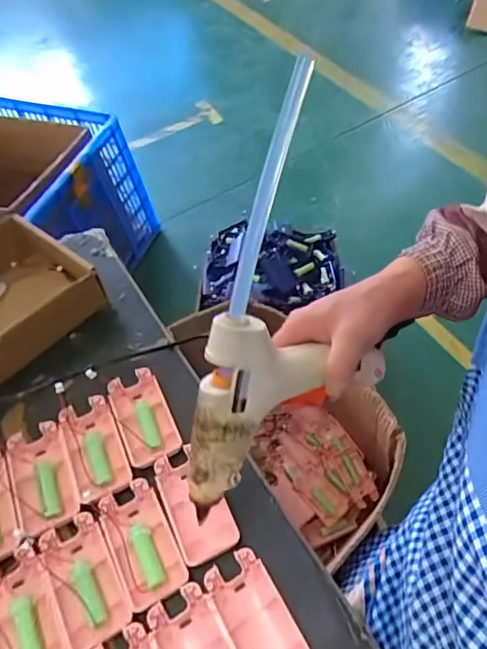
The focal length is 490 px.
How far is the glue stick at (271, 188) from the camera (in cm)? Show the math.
Edges: (304, 56), (233, 316)
True size: about 17.6 cm
Size in the image = sqrt((304 - 233)^2 + (316 - 56)^2) = 270 px
Distance = focal length * true size / size in the image = 490 * 17.6 / 270 = 31.9 cm
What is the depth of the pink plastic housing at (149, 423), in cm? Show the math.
Edges: (115, 378), (152, 465)
True size: about 8.6 cm
Size in the image = sqrt((152 - 115)^2 + (465 - 378)^2) = 95 px
Distance = focal length * true size / size in the image = 490 * 8.6 / 95 = 44.4 cm
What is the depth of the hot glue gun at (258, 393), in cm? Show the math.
Edges: (239, 317), (205, 516)
True size: about 14.8 cm
Size in the image = sqrt((239 - 205)^2 + (516 - 317)^2) = 202 px
Distance = focal length * true size / size in the image = 490 * 14.8 / 202 = 35.9 cm
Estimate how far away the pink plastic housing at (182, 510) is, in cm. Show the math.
Edges: (165, 456), (207, 561)
True size: about 9.3 cm
Size in the image = sqrt((207 - 165)^2 + (561 - 456)^2) = 113 px
Distance = focal length * true size / size in the image = 490 * 9.3 / 113 = 40.3 cm
